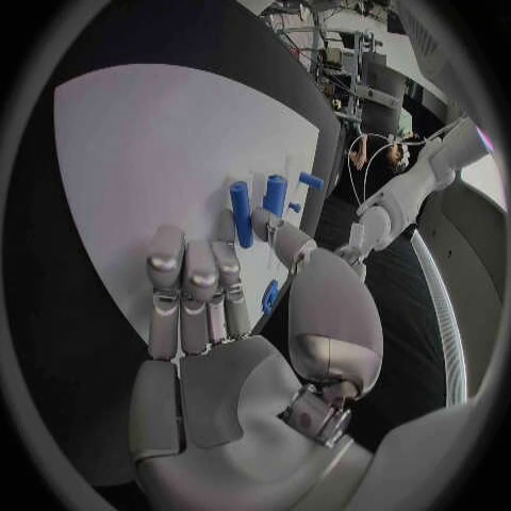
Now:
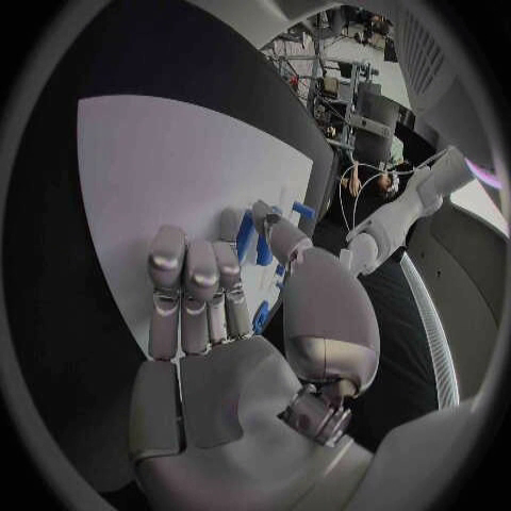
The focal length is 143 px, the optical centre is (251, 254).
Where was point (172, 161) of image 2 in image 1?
[161, 129]
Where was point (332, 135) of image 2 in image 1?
[338, 108]
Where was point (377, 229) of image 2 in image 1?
[389, 201]
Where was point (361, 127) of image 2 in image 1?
[368, 98]
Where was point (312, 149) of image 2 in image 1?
[318, 118]
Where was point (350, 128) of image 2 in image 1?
[356, 99]
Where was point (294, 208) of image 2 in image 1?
[301, 179]
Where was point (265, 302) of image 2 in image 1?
[274, 281]
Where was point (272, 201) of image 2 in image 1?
[276, 170]
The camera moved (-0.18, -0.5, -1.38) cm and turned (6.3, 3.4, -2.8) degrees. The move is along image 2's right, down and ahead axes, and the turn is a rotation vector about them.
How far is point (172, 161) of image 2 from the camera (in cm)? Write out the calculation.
Match in image 1: (161, 129)
Lens distortion: too large to triangulate
Depth by eye ≈ 7.8 cm
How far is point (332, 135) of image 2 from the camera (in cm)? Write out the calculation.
Match in image 1: (338, 108)
Lens distortion: too large to triangulate
Depth by eye ≈ 127.0 cm
